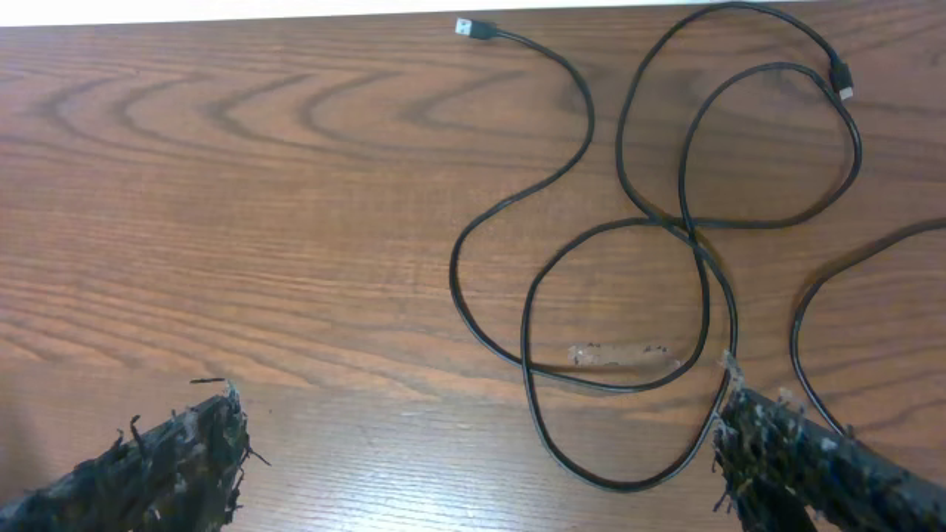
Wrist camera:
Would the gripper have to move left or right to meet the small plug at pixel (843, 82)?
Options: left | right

right

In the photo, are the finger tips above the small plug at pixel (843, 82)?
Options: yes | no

no

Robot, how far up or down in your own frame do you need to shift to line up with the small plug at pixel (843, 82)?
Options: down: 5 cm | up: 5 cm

up: 5 cm

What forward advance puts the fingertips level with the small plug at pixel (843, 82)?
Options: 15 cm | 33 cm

33 cm

